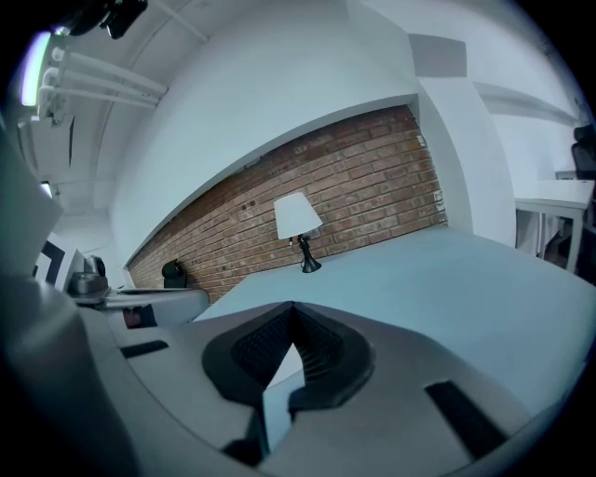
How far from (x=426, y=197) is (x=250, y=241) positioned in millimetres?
1056

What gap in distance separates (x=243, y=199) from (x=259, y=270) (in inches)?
18.86

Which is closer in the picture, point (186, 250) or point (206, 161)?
point (206, 161)

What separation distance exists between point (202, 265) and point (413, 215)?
1560 millimetres

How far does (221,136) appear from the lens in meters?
0.662

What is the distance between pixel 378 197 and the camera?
2.114 ft

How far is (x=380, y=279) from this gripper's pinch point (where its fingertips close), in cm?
39.9

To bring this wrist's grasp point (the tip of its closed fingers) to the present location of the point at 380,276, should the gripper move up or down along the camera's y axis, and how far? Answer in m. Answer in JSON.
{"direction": "down", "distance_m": 0.082}

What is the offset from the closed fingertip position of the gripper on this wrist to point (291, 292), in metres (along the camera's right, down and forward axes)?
(-0.014, 0.171, 0.417)

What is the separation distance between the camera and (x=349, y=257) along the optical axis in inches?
25.39

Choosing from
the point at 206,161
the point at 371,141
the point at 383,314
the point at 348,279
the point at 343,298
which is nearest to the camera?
the point at 383,314

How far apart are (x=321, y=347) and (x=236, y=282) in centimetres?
109.6

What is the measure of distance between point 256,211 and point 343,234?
52.8 centimetres

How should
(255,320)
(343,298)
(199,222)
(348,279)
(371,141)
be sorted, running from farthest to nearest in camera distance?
1. (199,222)
2. (371,141)
3. (348,279)
4. (343,298)
5. (255,320)

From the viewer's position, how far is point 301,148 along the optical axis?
701 mm

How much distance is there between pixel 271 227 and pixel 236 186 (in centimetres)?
36.5

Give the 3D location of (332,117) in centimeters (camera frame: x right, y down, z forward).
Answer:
(17.3, -55.0, 54.2)

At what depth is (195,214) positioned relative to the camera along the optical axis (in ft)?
3.304

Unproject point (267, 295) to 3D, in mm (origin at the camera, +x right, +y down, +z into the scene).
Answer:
(-119, 256, 552)

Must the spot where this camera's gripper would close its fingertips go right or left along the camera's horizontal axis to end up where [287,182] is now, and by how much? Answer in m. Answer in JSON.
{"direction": "left", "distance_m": 0.044}

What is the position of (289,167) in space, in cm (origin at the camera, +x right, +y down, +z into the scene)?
(-4.0, -37.4, 74.0)

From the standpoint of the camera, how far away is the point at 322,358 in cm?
7.0

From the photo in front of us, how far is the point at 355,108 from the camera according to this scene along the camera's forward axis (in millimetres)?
490

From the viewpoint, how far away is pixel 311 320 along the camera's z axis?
82 millimetres

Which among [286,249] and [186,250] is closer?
[286,249]

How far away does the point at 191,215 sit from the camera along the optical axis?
102.4 cm

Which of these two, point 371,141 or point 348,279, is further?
point 371,141
